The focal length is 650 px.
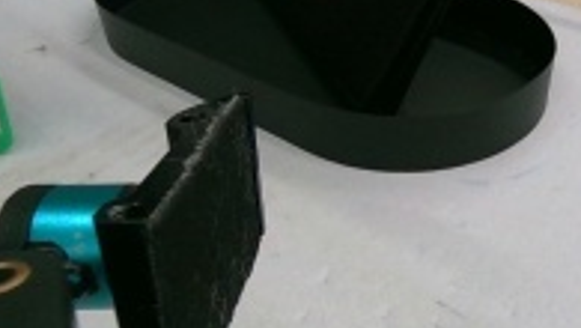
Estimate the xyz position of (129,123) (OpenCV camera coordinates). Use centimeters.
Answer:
(-7.8, -2.0, 34.4)

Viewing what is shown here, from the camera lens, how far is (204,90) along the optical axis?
0.349 meters

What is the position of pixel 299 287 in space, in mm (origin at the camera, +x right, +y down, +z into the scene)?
(4, 45, 240)

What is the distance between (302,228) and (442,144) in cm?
7.1

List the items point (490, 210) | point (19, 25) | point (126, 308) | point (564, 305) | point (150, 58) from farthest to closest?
point (19, 25)
point (150, 58)
point (490, 210)
point (564, 305)
point (126, 308)

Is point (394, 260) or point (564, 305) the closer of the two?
point (564, 305)

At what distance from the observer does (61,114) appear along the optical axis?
1.173 feet

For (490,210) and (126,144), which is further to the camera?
(126,144)

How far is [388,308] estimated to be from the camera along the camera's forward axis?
0.227m

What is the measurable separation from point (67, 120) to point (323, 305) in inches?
7.28

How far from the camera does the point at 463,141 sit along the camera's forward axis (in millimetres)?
279

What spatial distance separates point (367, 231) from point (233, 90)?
0.109 meters

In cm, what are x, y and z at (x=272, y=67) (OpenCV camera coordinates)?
(-0.8, -5.5, 37.7)

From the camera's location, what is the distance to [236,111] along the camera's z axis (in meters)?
0.111

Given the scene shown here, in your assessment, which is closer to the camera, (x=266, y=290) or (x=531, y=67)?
(x=266, y=290)

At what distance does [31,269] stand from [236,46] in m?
0.334

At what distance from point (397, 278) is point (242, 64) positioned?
188 millimetres

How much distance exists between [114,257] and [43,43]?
383 millimetres

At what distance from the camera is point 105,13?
1.266 ft

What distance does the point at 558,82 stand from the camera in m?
0.337

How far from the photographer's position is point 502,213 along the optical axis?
0.849ft

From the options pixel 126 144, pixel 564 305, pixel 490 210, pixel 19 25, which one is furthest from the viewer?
pixel 19 25

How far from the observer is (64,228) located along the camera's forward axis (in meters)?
0.091
